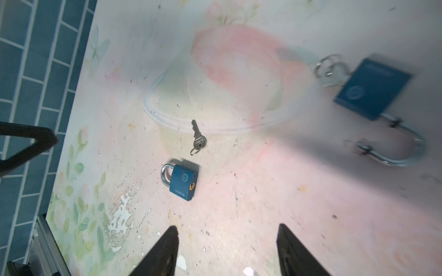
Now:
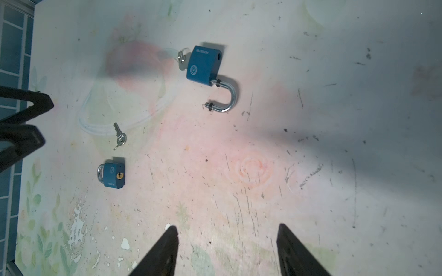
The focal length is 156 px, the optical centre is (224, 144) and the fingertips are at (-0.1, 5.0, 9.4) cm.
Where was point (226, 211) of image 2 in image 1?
out of view
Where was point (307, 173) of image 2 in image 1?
out of view
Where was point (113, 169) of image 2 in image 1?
[186, 177]
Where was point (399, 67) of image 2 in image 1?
out of view
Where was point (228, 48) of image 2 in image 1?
[418, 74]
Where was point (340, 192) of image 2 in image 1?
out of view
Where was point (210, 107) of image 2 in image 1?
[366, 151]
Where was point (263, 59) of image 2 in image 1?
out of view
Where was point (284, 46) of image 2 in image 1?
out of view
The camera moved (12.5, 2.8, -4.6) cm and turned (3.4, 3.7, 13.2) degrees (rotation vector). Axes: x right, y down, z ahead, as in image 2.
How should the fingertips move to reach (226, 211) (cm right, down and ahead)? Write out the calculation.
In image 1: out of view, so can't triangulate
Depth by eye ≈ 17.8 cm
Right of the camera ≈ 0.2 cm
Down from the camera ≈ 7.2 cm
From the fingertips = (right, down, depth) - fingertips = (0.2, 7.2, 17.8) - (-0.1, 5.0, 9.4) = (0.3, 2.2, 8.4) cm
Between the fingers? no
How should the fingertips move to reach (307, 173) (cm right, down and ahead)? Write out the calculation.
In image 1: out of view, so can't triangulate
Depth by eye ≈ 14.5 cm
Right of the camera ≈ 7.7 cm
Down from the camera ≈ 2.5 cm
From the fingertips = (right, down, depth) - fingertips = (7.7, 2.5, 14.5) - (-0.1, 5.0, 9.4) = (7.8, -2.5, 5.1) cm
Between the fingers? no
